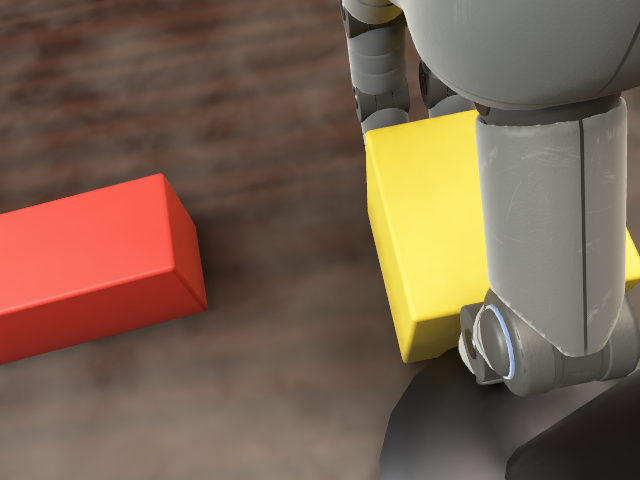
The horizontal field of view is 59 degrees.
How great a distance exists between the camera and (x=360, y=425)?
24.0cm

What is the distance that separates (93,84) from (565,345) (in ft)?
1.064

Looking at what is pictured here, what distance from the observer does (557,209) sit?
110 millimetres

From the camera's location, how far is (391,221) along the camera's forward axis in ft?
0.662

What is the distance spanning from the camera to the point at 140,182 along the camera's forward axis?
9.82 inches

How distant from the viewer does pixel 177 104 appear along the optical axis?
0.336 m

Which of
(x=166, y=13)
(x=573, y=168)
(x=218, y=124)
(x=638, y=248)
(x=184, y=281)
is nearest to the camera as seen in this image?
(x=573, y=168)

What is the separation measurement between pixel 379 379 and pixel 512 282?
0.450 ft

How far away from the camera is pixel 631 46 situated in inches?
3.30

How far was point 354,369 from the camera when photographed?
25.1 centimetres

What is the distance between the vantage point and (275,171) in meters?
0.306

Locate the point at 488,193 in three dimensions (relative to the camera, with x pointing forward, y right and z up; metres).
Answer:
(0.120, 0.036, 0.010)

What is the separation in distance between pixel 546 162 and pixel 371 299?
6.51 inches

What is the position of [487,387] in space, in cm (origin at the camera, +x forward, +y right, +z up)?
(20.6, 6.1, -5.4)

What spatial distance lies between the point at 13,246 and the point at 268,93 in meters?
0.163

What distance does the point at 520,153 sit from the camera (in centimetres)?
10.9

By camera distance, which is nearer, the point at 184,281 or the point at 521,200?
the point at 521,200

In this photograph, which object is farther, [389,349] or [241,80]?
[241,80]

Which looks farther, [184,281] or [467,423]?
[184,281]

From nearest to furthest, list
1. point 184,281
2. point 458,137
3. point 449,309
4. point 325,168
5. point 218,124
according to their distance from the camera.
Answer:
point 449,309, point 458,137, point 184,281, point 325,168, point 218,124

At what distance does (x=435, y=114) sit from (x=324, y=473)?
0.159 m

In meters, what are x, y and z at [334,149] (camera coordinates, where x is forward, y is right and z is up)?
(0.309, 0.008, 0.050)

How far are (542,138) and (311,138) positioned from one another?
0.217m
